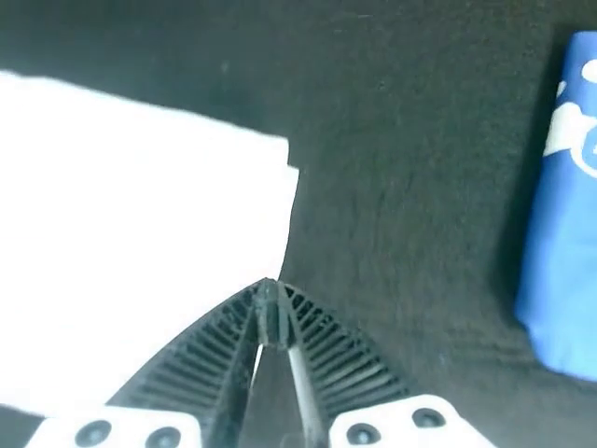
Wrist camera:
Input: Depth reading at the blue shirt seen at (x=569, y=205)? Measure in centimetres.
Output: 19.0 cm
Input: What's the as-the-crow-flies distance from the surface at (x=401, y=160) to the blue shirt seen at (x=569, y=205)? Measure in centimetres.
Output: 7.7 cm
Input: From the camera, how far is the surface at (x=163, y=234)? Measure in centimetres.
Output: 20.4 cm
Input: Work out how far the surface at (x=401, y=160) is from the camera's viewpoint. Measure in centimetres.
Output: 20.6 cm
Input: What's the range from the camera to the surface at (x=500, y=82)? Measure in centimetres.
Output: 20.4 cm
